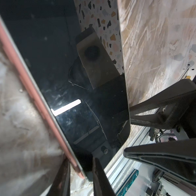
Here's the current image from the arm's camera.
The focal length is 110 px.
- farther-by the spot at pixel (126,181) vs the spot at pixel (98,106): 5 inches.
- farther-by the spot at pixel (161,16) vs the spot at pixel (36,43): 5 inches.
- farther-by the spot at pixel (120,16) vs the pink phone case seen at (22,71): 2 inches.
- farther-by the spot at pixel (136,156) vs the spot at pixel (21,117): 2 inches.
- the spot at pixel (136,156) / the pink phone case seen at (22,71) distance: 5 inches.
